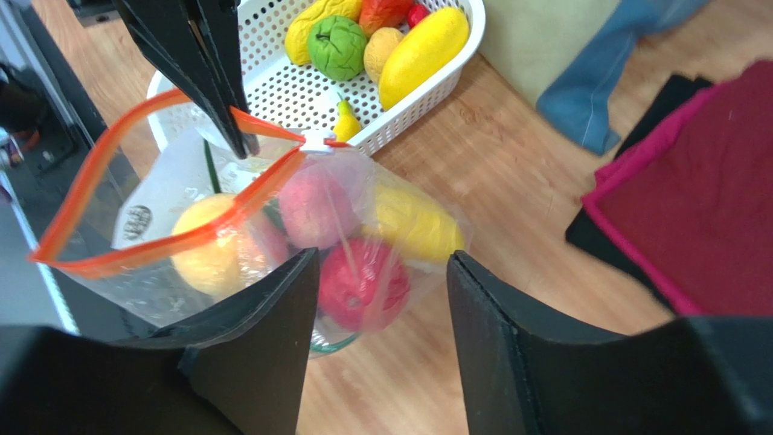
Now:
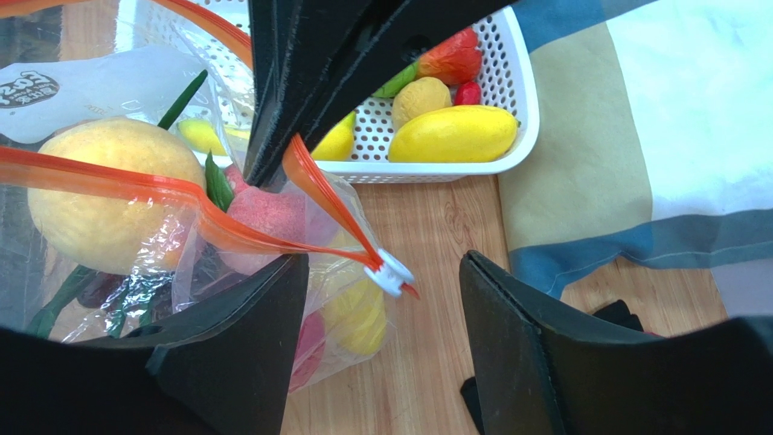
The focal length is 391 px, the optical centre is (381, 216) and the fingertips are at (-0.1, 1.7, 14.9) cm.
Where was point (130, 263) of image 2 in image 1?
[240, 279]
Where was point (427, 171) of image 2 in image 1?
[417, 98]
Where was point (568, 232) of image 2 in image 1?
[564, 57]
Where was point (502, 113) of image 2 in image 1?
[441, 12]
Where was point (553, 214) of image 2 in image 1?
[542, 52]
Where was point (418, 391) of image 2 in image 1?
[530, 263]
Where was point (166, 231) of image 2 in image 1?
[245, 248]
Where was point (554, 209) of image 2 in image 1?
[540, 48]
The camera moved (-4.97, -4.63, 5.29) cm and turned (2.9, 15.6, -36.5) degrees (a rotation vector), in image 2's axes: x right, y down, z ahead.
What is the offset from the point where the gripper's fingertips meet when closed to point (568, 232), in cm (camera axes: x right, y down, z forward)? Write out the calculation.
In image 1: (564, 57)
Lens distortion: small
Corrected for the turn = (564, 57) rotated by (-2.9, -15.6, 36.5) degrees = (496, 186)
Disparity in x = 496 - 568 = -72 px
Pixels from centre = 496 - 381 = 115 px
Depth = (focal length × move right - pixels from centre × move ahead) / disparity = (391 × (-4.97) - 115 × 5.29) / (-72) = (-1943.27 - 608.35) / (-72) = -2551.62 / (-72) = 35.4 cm
Right of the camera ≈ 17.1 cm
Down from the camera ≈ 1.5 cm
From the fingertips = (right, down, depth) - fingertips = (17.1, 1.5, 35.4) - (-0.1, 1.7, 14.9) = (17.2, -0.2, 20.5) cm
Between the fingers? no
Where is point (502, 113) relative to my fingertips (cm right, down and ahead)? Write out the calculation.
In image 1: (441, 12)
Lens distortion: small
Corrected for the turn = (441, 12) rotated by (-2.9, -15.6, 36.5) degrees = (438, 82)
Disparity in x = 438 - 502 = -64 px
Pixels from centre = 438 - 381 = 57 px
Depth = (focal length × move right - pixels from centre × move ahead) / disparity = (391 × (-4.97) - 57 × 5.29) / (-64) = (-1943.27 - 301.53) / (-64) = -2244.8 / (-64) = 35.1 cm
Right of the camera = (x - centre x) × depth / focal length = (502 - 381) × 35.1 / 391 = 10.9 cm
Down from the camera = (y - centre y) × depth / focal length = (113 - 216) × 35.1 / 391 = -9.2 cm
From the fingertips = (right, down, depth) - fingertips = (10.9, -9.2, 35.1) - (-0.1, 1.7, 14.9) = (11.0, -10.9, 20.2) cm
Between the fingers? no
